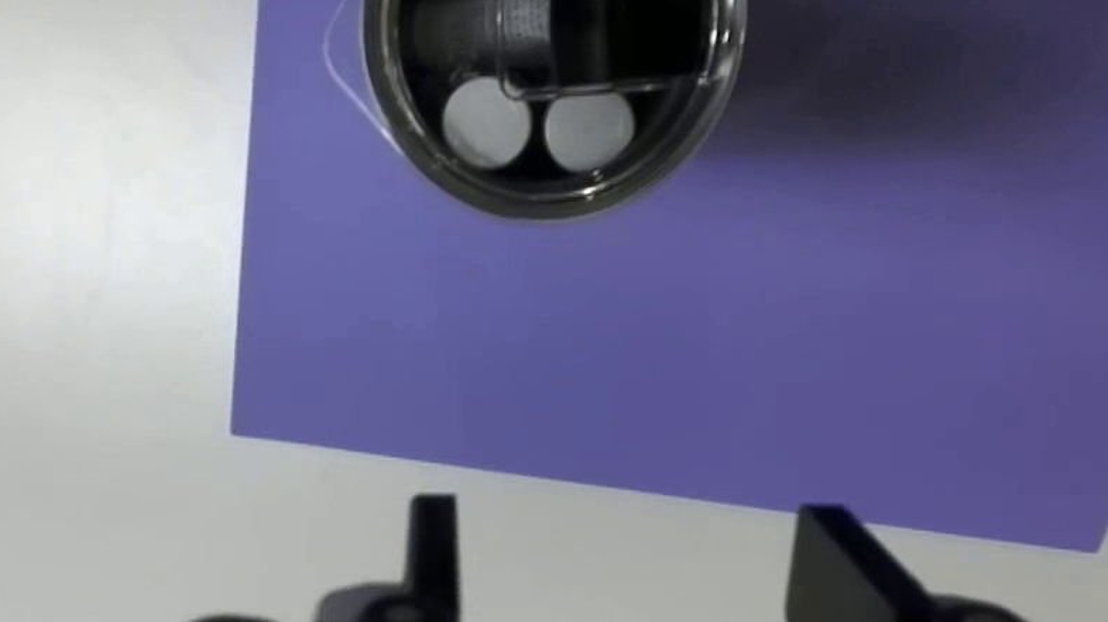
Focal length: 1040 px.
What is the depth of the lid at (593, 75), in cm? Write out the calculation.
Real size ≈ 8.4 cm
Edge pixels: (369, 75), (736, 75)
Apparent size = 736 - 369 = 367 px
Distance = focal length × real size / apparent size = 1040 × 8.4 / 367 = 23.8 cm
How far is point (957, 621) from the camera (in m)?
0.125
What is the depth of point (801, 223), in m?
0.349
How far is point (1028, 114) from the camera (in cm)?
33.5
